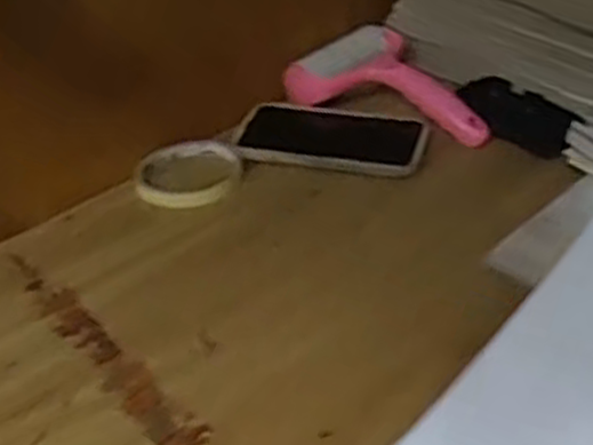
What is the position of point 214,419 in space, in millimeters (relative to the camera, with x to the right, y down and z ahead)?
(-50, 120, 534)

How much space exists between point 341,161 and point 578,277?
34.8cm

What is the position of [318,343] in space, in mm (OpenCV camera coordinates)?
(14, 80, 576)

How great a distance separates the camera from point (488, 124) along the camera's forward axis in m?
0.755

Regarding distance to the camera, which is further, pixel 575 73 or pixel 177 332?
pixel 575 73

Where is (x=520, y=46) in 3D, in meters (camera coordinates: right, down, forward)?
(0.194, -0.152, 0.759)

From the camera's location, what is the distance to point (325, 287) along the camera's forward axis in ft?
2.026

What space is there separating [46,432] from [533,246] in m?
0.350

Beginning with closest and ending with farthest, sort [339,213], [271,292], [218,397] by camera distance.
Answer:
[218,397]
[271,292]
[339,213]

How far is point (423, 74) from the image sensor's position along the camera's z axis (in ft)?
2.580

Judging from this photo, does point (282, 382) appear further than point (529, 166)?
No

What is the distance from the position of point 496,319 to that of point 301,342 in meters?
0.129

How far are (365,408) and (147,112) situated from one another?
0.366m

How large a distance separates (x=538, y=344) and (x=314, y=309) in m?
0.217

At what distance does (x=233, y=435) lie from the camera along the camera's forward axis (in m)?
0.523

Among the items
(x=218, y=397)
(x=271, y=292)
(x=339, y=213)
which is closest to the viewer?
(x=218, y=397)

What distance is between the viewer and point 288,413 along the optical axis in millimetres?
537

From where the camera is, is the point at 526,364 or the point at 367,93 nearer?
the point at 526,364

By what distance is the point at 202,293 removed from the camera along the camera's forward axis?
625 mm

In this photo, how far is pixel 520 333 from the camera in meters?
0.416

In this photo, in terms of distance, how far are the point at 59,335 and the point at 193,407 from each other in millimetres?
120

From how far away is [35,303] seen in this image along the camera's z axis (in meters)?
0.625

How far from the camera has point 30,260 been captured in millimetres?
668
